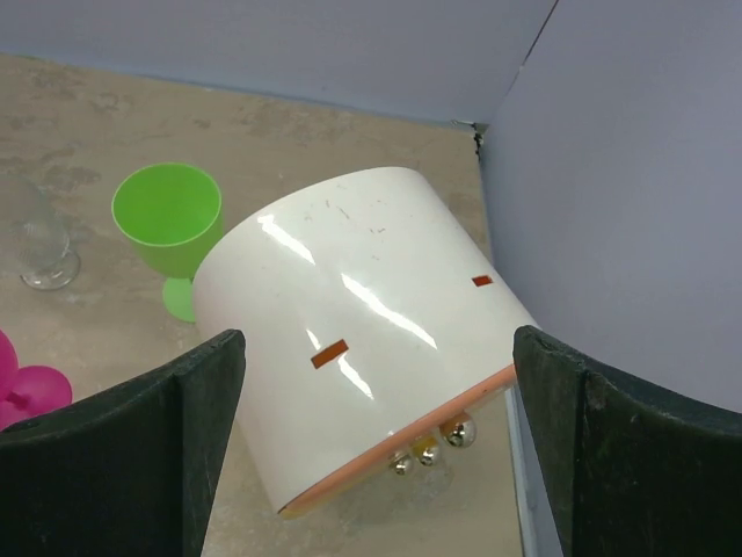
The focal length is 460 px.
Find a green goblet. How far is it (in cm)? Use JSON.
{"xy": [166, 208], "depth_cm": 41.3}
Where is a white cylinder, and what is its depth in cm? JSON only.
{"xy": [356, 267], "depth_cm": 27.6}
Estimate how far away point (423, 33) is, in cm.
61.9
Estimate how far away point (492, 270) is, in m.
0.32
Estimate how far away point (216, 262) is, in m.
0.30
